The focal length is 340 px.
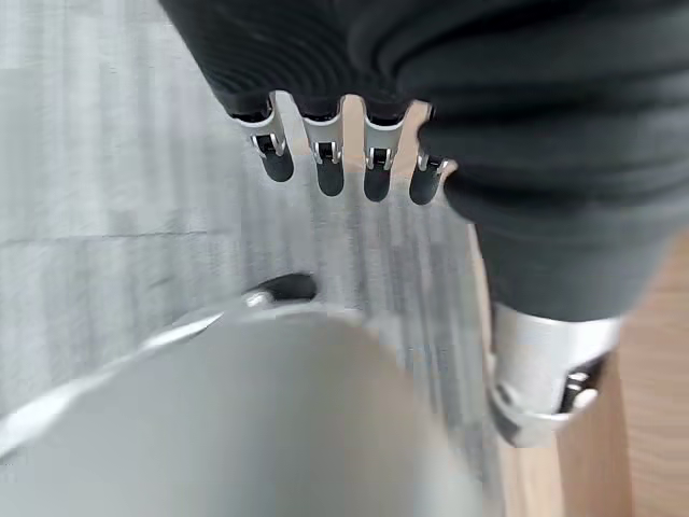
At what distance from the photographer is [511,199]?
0.198 feet

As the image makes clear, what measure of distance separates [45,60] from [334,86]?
0.693 meters

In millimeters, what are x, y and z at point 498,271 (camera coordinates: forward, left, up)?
(71, -31, 1)

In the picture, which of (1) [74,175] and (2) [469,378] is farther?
(2) [469,378]

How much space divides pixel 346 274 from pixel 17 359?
50.2 cm

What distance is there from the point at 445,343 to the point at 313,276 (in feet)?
1.040

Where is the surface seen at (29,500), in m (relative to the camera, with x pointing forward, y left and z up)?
(0.151, 0.146, -0.101)

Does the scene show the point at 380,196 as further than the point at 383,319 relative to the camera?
No

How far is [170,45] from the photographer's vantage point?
57.0cm

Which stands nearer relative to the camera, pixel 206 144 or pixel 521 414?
pixel 521 414

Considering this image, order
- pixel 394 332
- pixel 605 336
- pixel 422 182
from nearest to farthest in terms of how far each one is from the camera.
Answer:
pixel 605 336
pixel 422 182
pixel 394 332

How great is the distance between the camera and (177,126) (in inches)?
22.15

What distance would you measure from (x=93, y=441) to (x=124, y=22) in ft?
2.201

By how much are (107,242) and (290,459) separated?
1.704 feet

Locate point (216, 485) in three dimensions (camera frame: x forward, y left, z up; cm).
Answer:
(14.7, 5.8, -9.0)

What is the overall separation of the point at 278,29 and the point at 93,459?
204 mm

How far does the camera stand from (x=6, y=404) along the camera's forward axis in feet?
1.507

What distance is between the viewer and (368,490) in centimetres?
14.1

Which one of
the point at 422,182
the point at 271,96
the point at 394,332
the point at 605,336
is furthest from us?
the point at 394,332

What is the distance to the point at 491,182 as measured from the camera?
0.065 metres

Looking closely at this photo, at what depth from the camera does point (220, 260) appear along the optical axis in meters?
0.568

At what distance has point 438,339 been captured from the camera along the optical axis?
0.708m

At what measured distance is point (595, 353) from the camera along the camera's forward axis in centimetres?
6.8
